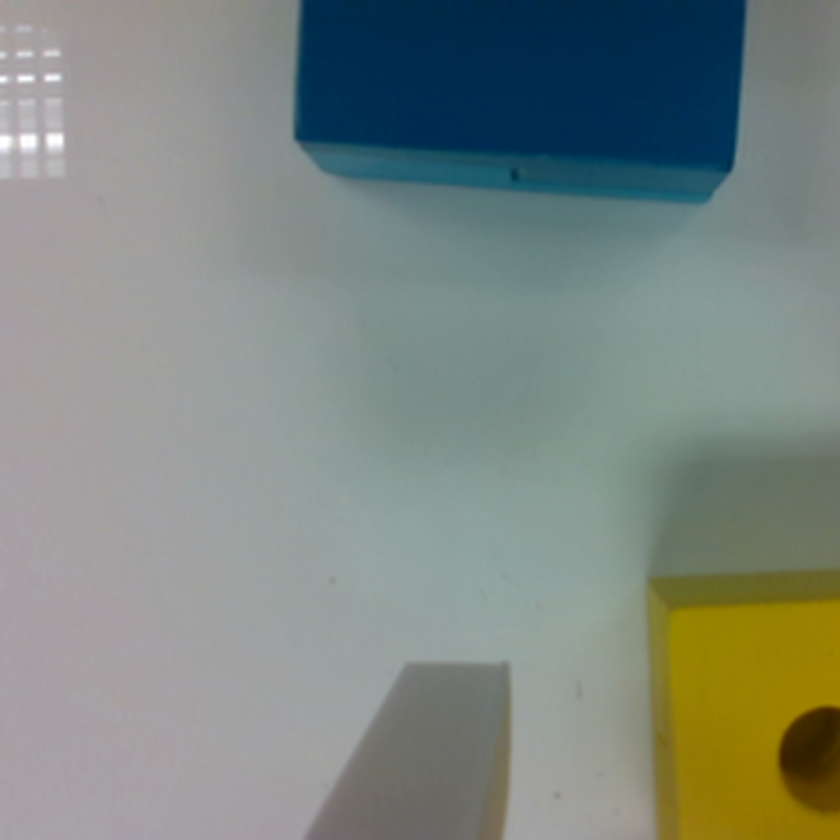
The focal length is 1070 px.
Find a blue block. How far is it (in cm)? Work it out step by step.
Position in the image: (519, 82)
Opposite edges: (295, 101), (736, 101)
Size in the image = 736 - 295 = 441 px
Real size ~ 6.4 cm
Distance from the camera = focal length * real size / size in the image = 1070 * 6.4 / 441 = 15.5 cm
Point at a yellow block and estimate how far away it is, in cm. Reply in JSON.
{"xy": [817, 698], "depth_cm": 15.8}
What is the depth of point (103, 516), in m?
0.183
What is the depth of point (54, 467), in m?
0.183
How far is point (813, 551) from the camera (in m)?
0.186
